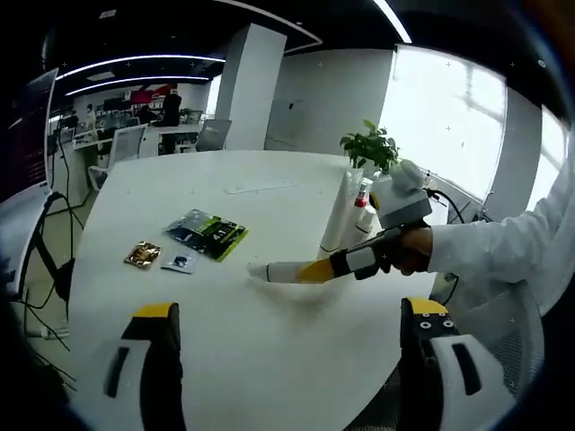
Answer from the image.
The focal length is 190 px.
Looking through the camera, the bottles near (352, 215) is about 338 millimetres away.
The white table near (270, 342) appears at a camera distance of 201 millimetres.
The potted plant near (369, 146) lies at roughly 996 millimetres from the camera.
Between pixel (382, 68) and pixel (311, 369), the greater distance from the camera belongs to pixel (382, 68).
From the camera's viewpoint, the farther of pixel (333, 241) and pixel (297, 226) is pixel (297, 226).
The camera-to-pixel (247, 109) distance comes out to 2549 millimetres.
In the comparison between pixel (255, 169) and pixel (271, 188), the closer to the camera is pixel (271, 188).
